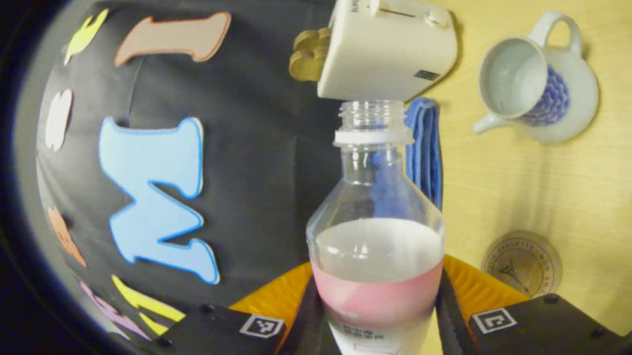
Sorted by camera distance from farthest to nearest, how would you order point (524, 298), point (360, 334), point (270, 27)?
point (270, 27) > point (360, 334) > point (524, 298)

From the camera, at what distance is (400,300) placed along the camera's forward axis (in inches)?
3.25

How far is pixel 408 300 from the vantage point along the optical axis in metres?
0.083

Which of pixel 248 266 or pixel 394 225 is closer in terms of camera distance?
pixel 394 225

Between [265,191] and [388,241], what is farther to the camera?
[265,191]

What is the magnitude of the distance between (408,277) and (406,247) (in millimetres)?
14

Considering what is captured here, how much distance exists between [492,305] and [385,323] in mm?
47

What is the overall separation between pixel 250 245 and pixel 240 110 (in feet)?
1.038

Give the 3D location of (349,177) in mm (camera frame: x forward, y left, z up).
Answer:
(97, -14, 0)

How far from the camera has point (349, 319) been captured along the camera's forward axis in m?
0.094

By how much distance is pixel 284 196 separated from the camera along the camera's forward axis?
48.6cm

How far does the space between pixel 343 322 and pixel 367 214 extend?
0.220 ft

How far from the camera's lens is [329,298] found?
9.8 cm

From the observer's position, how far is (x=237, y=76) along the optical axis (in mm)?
441

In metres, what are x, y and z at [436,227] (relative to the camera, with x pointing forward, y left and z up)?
(0.086, -0.047, -0.024)

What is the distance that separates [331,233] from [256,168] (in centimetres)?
40.0

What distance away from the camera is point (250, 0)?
34.6 centimetres

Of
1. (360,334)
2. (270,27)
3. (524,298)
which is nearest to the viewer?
(524,298)

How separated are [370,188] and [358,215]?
0.53 inches

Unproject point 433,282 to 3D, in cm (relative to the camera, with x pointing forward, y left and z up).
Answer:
(8.7, -4.8, -5.4)

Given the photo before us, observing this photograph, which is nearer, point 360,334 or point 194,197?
point 360,334

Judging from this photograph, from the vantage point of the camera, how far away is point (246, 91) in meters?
0.446

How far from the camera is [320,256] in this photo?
0.094 meters
